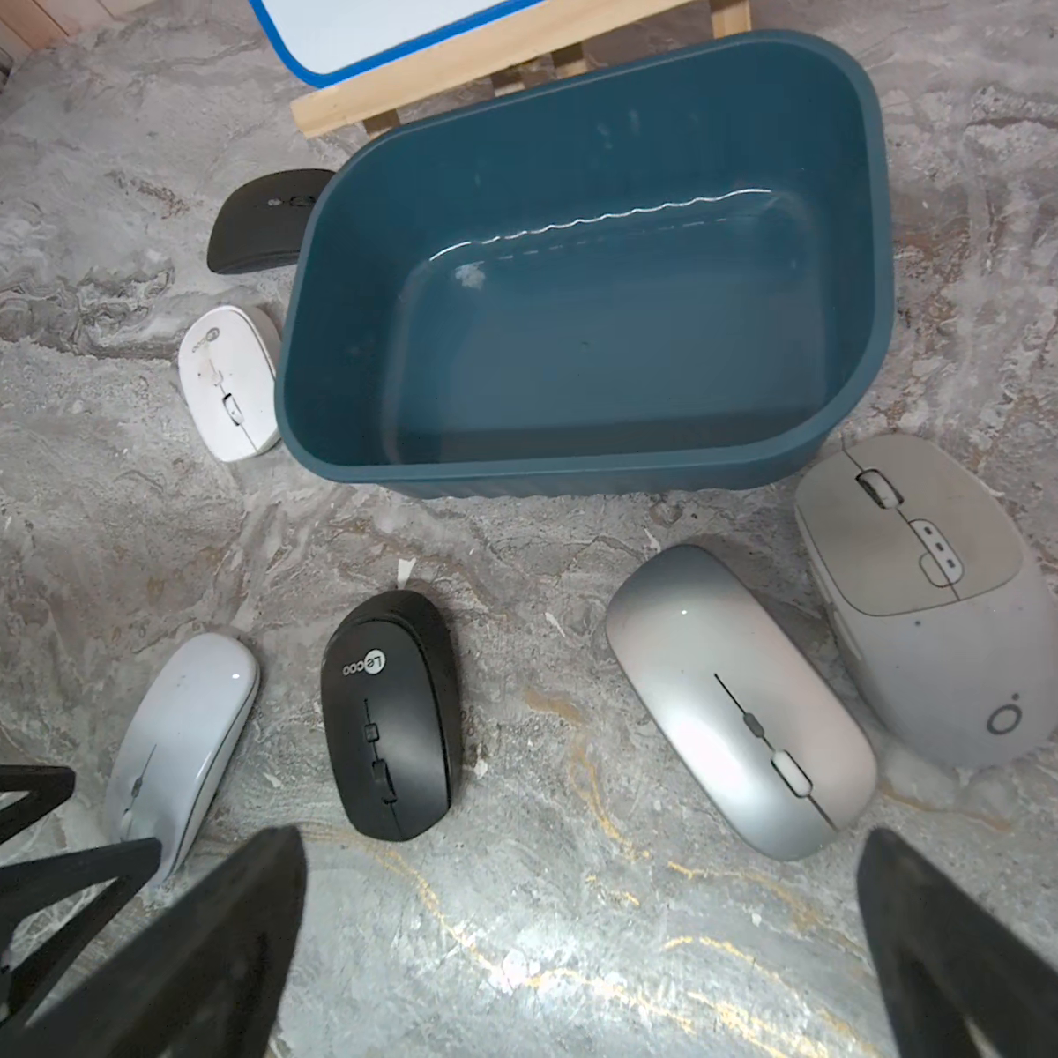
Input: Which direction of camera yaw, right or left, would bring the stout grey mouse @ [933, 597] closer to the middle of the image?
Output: Right
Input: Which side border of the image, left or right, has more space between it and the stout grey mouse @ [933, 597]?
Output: Left
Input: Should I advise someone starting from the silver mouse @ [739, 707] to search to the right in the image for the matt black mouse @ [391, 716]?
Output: No
